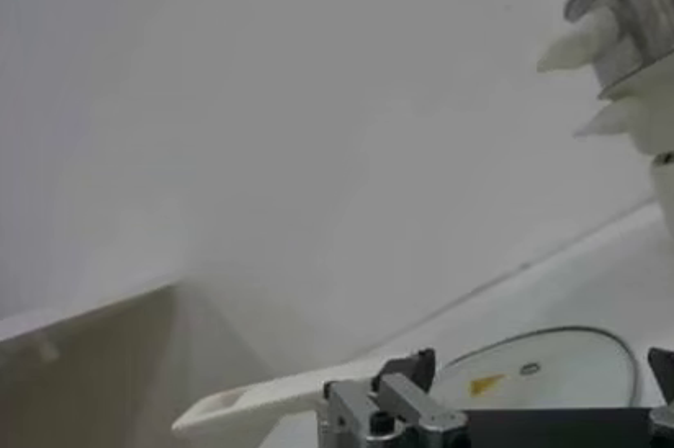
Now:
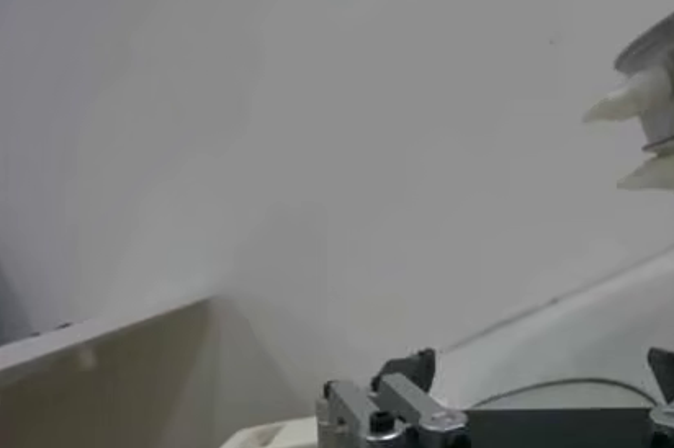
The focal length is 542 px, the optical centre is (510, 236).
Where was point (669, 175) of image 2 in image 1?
[623, 118]
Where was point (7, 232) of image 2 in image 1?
out of view
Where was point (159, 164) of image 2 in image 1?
[111, 149]
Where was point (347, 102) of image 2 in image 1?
[303, 75]
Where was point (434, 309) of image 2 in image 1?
[406, 281]
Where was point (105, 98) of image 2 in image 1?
[47, 83]
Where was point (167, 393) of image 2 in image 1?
[138, 383]
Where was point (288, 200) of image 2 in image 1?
[249, 179]
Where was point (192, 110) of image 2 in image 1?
[141, 91]
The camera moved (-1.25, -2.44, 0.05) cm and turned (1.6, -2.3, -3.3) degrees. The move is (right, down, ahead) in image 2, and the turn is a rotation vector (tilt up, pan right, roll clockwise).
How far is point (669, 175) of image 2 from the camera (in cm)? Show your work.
Same point in image 1: (623, 118)
Lens distortion: small
With the camera's turn undone = (623, 118) rotated by (-1.6, 2.3, 3.3) degrees = (651, 140)
Disparity in y = 140 − 175 = -35 px
Pixels from centre = 140 − 236 = -96 px
Depth = (focal length × move down − pixels from centre × move ahead) ÷ disparity = (542 × (-2.44) − (-96) × 0.05) ÷ (-35) = (-1322.48 − (-4.8)) ÷ (-35) = -1317.68 ÷ (-35) = 37.6 cm
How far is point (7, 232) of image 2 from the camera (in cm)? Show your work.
Same point in image 1: out of view, so can't triangulate
Depth ≈ 68.5 cm
